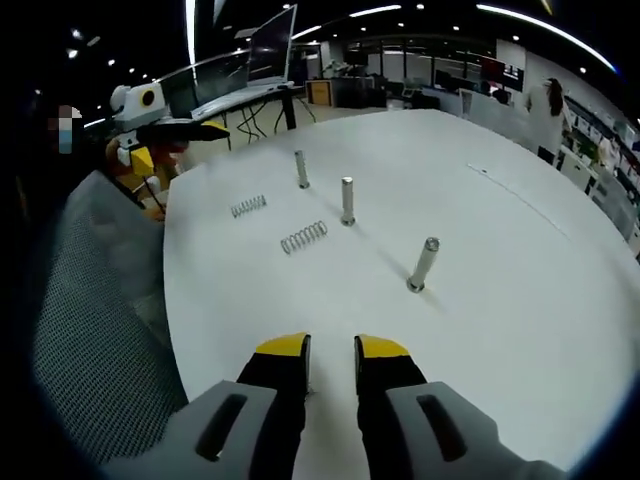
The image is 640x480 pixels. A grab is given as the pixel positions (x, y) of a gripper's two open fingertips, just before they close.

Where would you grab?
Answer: [[418, 250], [427, 286]]

